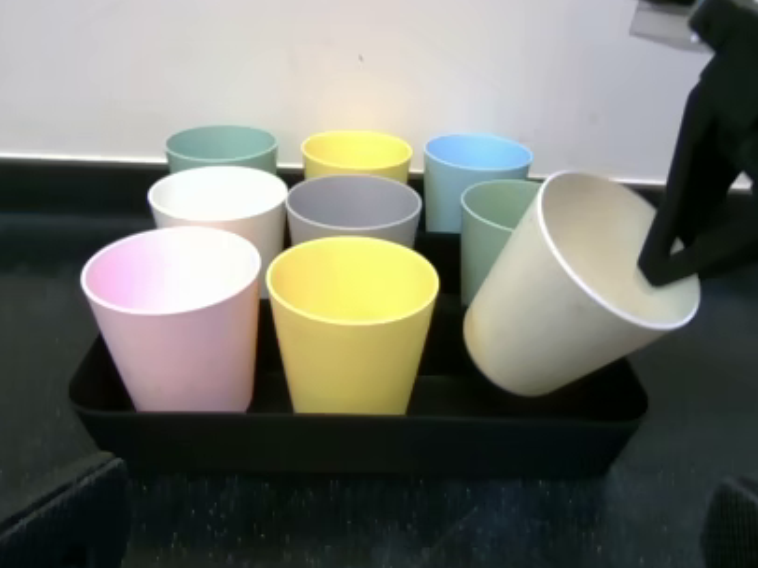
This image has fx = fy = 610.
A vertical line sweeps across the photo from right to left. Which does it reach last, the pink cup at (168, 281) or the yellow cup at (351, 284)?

the pink cup

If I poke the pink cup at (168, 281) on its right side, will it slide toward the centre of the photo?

no

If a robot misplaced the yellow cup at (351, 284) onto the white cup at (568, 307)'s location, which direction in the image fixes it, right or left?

left

